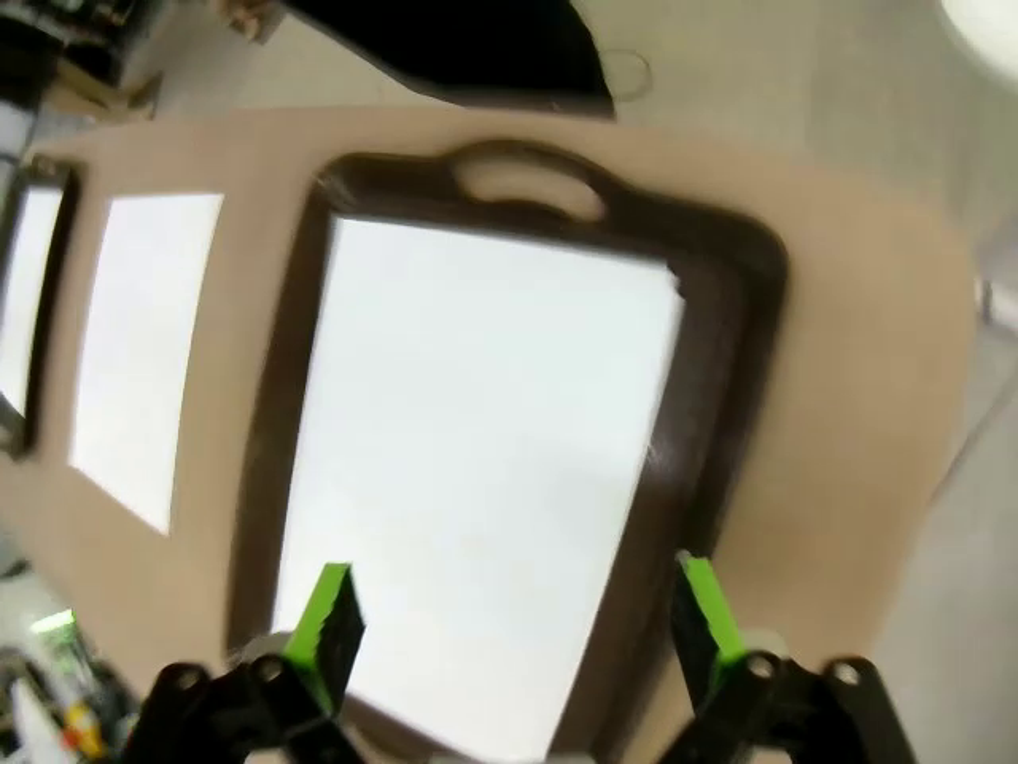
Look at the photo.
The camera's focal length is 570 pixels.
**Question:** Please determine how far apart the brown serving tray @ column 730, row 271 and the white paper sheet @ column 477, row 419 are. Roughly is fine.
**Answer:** ~0.16 metres

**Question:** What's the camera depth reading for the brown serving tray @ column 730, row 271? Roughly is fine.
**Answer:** ~0.26 metres

